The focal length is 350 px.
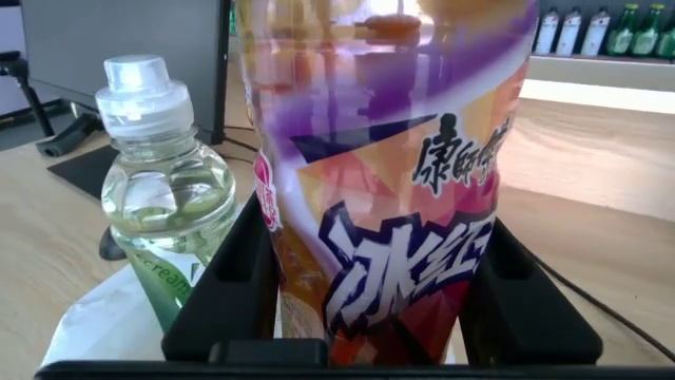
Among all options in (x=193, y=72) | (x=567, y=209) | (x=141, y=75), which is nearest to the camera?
(x=141, y=75)

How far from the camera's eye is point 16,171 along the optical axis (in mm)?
564

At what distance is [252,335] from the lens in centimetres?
6.8

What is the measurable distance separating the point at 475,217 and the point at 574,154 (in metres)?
0.458

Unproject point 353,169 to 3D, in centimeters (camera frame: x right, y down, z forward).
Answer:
(0.3, -0.4, 6.5)

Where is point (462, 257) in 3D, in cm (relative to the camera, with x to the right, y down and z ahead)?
(2.8, 1.4, 7.7)

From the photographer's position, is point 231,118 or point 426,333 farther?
point 231,118

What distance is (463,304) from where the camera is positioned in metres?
0.090

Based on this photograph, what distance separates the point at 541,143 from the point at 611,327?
0.235 meters

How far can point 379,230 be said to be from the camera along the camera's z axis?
0.069m

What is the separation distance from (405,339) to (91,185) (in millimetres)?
570

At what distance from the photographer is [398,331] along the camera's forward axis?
0.083 m

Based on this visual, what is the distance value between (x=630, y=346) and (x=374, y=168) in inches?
13.67

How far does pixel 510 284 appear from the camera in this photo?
0.077 m

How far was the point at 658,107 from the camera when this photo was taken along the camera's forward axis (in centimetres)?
30.3

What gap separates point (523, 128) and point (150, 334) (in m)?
0.462

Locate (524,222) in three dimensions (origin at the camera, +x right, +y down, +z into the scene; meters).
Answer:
(0.232, 0.037, 0.429)

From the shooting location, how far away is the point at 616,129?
40.4 centimetres

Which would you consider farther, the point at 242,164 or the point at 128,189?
the point at 242,164

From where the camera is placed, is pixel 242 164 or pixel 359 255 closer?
pixel 359 255

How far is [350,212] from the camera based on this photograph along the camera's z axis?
6.8cm

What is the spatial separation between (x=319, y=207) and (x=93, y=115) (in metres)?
0.784

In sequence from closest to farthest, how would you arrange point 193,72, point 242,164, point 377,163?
point 377,163, point 193,72, point 242,164
